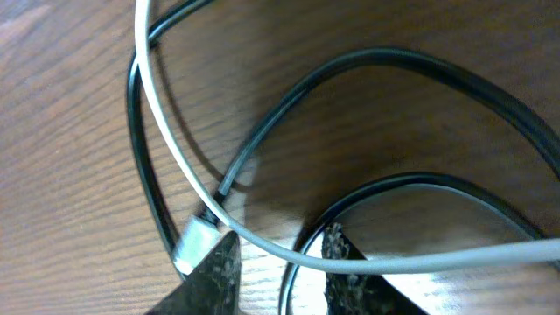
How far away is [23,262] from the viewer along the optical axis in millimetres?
151

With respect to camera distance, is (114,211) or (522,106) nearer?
(522,106)

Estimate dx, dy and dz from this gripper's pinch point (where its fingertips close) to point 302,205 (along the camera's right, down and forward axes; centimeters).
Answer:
(0.8, -1.9, -0.1)

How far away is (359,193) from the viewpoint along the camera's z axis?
8.7 centimetres

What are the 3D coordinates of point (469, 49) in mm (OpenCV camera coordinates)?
(47, -26, 68)

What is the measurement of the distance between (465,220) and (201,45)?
3.65 inches

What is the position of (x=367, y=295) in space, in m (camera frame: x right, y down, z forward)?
(0.020, 0.030, 0.061)

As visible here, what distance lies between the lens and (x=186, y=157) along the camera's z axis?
0.100 meters

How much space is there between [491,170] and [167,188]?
0.104m

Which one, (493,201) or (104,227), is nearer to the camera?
(493,201)

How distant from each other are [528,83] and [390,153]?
3.5cm

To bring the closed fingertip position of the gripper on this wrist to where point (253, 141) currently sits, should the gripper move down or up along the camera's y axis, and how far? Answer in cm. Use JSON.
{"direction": "up", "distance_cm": 4.0}

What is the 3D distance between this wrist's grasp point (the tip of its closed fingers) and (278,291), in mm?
21

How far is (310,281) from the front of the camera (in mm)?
102

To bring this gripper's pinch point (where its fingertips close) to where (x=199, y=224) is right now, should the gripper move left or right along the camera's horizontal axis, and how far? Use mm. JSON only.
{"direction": "left", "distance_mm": 29}

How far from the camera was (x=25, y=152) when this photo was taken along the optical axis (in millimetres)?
123

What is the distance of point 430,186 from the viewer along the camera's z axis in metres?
0.080

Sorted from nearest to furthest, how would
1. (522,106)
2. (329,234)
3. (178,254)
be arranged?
(522,106), (329,234), (178,254)

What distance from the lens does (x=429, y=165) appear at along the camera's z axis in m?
0.079

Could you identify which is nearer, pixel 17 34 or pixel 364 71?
pixel 364 71

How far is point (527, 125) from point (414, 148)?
2.6 centimetres

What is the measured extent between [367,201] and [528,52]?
0.053m

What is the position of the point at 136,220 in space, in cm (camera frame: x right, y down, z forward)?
(-5.8, 2.7, 11.7)

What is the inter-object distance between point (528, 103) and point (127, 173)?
0.421 feet

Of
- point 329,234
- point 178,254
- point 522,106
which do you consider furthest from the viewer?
point 178,254

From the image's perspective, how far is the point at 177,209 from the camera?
109mm

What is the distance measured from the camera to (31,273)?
0.151 metres
